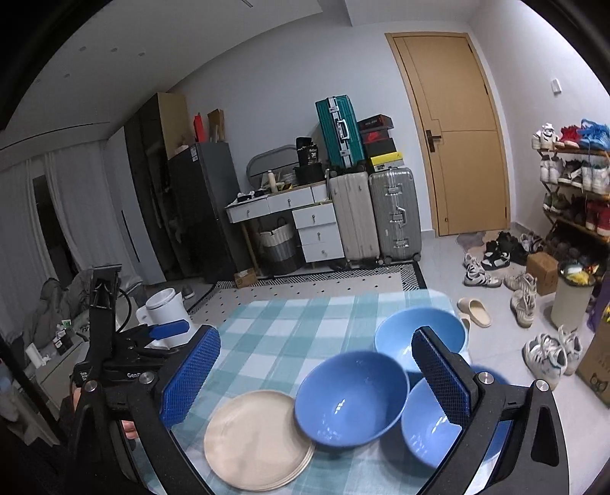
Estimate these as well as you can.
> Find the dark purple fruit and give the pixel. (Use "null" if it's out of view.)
null
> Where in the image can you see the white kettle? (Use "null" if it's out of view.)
(164, 308)
